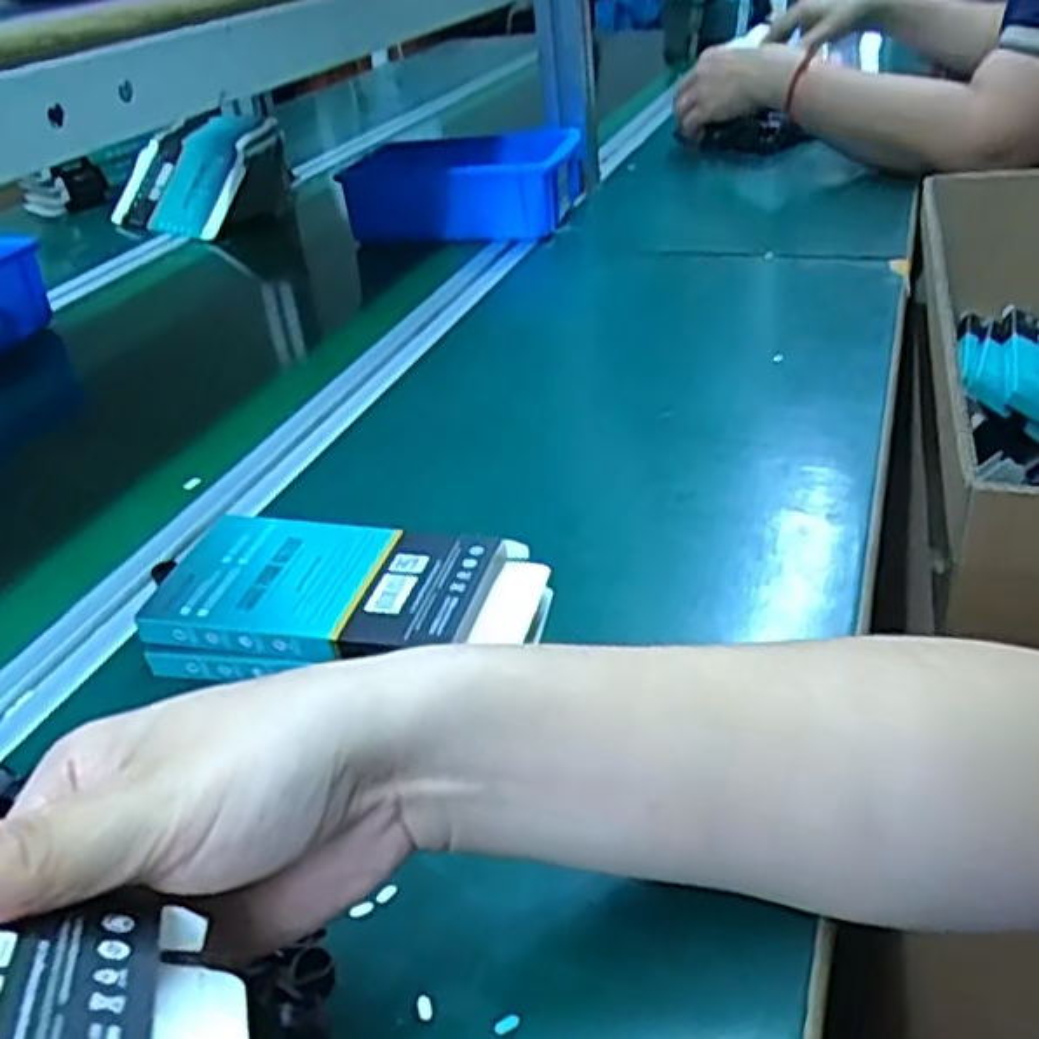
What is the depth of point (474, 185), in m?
0.909
